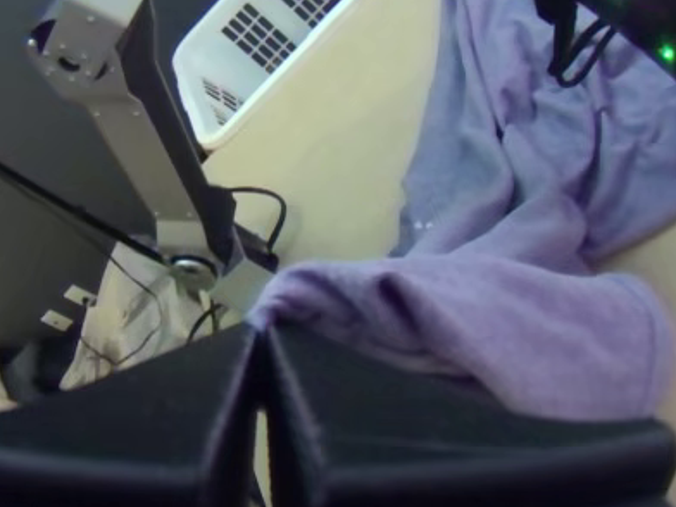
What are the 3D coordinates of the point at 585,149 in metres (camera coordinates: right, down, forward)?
(0.193, -0.075, 0.427)

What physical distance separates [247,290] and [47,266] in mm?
1598

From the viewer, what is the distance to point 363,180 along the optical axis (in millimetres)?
584

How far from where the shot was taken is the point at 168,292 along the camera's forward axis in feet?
5.57

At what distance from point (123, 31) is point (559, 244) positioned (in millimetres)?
315

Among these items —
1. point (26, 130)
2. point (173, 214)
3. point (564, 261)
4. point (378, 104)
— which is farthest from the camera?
point (26, 130)

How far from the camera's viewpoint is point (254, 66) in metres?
1.13

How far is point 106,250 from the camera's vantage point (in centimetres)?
195.3

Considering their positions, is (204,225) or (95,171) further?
(95,171)

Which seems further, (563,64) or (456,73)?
(456,73)

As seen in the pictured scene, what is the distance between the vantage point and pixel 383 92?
0.62 m

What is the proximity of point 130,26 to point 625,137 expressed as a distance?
367 millimetres

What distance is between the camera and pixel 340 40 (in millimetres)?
720

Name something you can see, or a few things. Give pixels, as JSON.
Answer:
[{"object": "shirt", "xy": [542, 330]}]

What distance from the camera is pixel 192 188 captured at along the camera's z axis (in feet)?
1.58

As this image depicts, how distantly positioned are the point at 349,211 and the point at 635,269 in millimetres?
291

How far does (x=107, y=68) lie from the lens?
36.0 centimetres

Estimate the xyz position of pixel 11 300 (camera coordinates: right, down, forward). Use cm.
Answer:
(-117.1, 20.1, 191.5)
